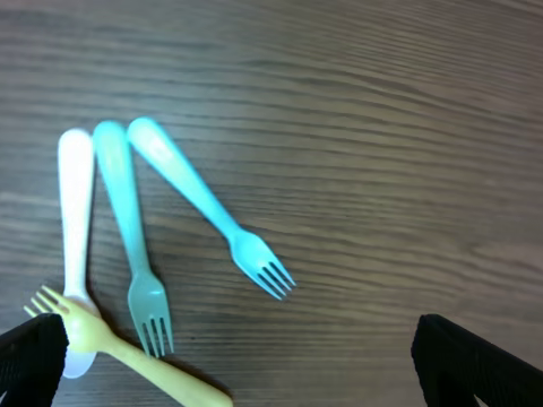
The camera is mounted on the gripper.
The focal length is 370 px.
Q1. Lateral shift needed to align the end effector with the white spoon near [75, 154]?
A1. 10.3 centimetres left

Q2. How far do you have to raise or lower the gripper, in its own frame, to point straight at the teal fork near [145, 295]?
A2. 8.8 centimetres down

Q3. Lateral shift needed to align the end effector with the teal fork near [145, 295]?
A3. 6.0 centimetres left

